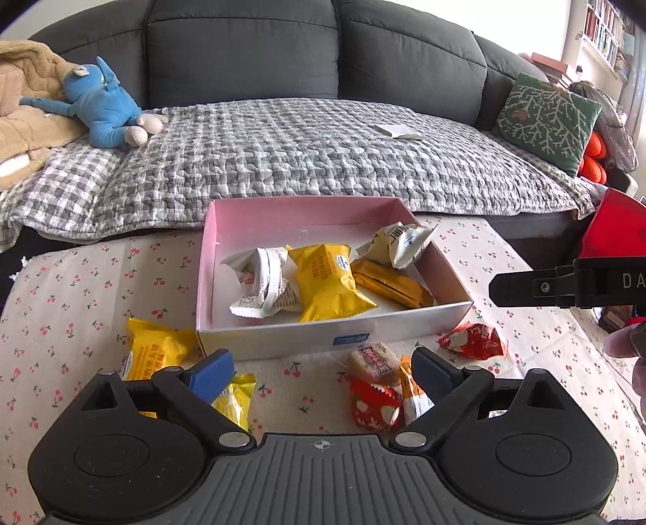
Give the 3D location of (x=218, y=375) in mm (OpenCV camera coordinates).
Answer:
(-46, 42, 121)

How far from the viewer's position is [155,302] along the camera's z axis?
282 mm

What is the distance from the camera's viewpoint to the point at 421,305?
1.017 ft

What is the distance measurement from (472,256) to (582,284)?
32.3 cm

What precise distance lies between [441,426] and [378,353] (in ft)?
0.600

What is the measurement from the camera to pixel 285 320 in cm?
29.0

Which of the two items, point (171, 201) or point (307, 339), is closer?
point (307, 339)

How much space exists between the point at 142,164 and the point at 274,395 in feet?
1.321

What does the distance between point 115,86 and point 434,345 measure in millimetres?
769

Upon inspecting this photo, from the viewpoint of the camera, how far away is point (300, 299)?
0.273m

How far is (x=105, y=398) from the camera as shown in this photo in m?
0.073

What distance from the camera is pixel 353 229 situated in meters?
0.407

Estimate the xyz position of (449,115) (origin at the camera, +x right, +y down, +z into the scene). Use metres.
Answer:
(0.451, -0.586, 0.898)

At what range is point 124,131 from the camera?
0.456 m

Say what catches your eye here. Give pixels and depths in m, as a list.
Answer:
- orange bar (394, 283): 0.319 m
- biscuit (374, 360): 0.237 m
- pink box (307, 206): 0.381 m
- red packet (475, 341): 0.265 m
- cream packet (400, 244): 0.315 m
- yellow packet (329, 279): 0.268 m

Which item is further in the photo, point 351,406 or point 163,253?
point 163,253

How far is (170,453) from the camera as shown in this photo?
5.1 cm

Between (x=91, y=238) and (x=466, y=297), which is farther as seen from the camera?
(x=91, y=238)
